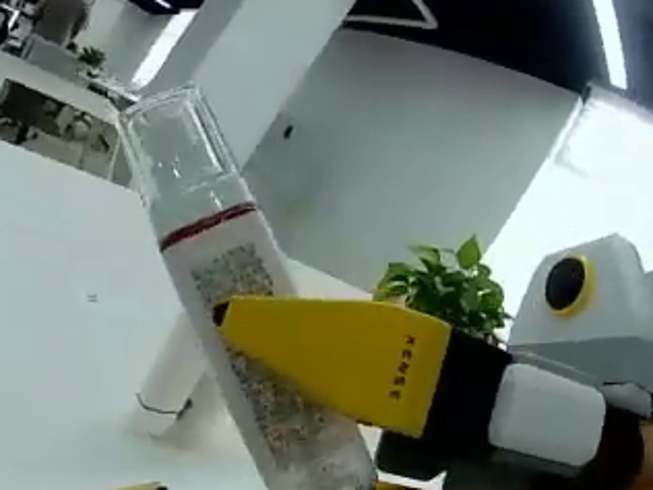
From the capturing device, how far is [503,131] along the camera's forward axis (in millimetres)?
2655

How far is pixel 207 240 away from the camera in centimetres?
10.3

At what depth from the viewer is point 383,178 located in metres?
3.10

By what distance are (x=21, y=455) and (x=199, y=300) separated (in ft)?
0.85

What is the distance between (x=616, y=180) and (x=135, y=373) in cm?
266.8

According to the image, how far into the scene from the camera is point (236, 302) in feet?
0.30

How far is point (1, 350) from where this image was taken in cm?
30.1

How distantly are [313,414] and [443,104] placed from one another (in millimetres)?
3194

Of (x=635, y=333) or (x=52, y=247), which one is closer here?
(x=635, y=333)

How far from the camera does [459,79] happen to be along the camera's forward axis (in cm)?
295.6

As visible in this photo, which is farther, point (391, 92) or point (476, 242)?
point (391, 92)

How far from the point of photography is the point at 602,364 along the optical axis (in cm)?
12.8

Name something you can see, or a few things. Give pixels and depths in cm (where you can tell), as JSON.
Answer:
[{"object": "clear plastic bottle", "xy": [244, 273]}, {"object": "upright white tube", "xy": [172, 375], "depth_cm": 33.2}]

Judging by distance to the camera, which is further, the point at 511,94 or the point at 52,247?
the point at 511,94

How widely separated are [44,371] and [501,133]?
9.399 ft

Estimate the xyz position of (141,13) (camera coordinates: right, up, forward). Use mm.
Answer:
(-2430, 3332, 5121)

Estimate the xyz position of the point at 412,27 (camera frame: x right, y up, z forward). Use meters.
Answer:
(0.774, 1.831, 3.336)

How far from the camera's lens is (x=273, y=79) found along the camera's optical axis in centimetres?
275.8
